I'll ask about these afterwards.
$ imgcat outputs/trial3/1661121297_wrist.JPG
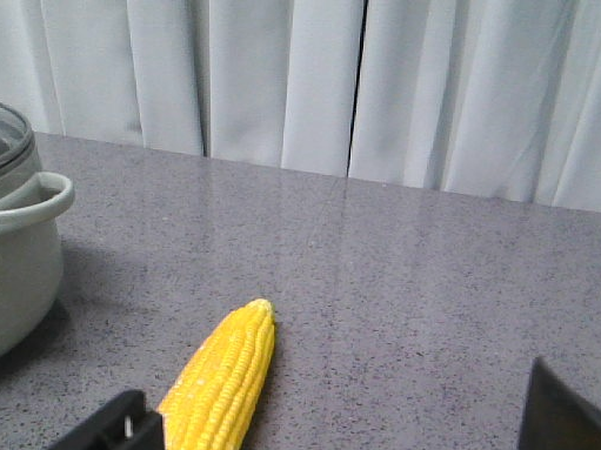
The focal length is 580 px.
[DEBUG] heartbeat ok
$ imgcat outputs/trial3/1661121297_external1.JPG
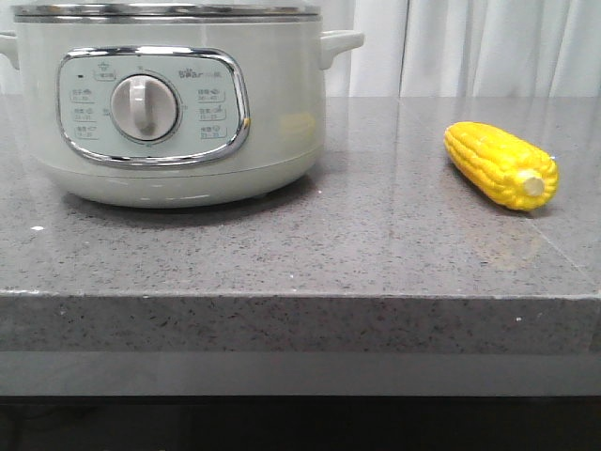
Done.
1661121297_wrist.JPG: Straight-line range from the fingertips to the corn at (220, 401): 22.2 cm.
